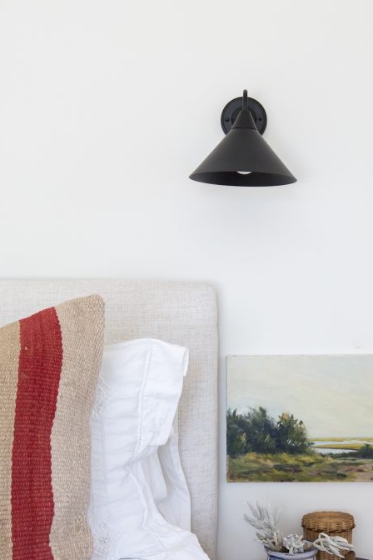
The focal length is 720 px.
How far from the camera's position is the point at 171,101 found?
1.74 m

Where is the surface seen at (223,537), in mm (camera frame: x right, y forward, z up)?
(90, 1713, -623)

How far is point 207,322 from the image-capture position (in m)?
1.66

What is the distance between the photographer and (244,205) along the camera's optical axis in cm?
173

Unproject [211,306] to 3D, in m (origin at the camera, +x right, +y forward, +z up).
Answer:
(0.06, 1.67, -0.06)

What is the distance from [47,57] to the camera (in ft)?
5.76

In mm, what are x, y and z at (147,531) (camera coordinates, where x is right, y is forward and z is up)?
(-74, 1357, -480)

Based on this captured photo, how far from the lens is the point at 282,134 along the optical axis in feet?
5.70

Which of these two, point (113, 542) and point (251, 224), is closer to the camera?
point (113, 542)

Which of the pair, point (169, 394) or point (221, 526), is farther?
point (221, 526)

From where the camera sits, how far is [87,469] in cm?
119

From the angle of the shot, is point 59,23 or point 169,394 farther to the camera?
point 59,23

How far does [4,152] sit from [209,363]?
706mm

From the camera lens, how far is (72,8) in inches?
68.9

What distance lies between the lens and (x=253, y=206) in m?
1.73

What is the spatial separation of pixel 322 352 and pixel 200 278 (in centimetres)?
34

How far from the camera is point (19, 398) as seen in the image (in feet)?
3.77

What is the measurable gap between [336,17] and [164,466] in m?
1.12

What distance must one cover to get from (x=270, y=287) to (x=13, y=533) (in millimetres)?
880

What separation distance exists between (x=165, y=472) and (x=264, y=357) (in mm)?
354

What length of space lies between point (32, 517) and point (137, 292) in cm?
67
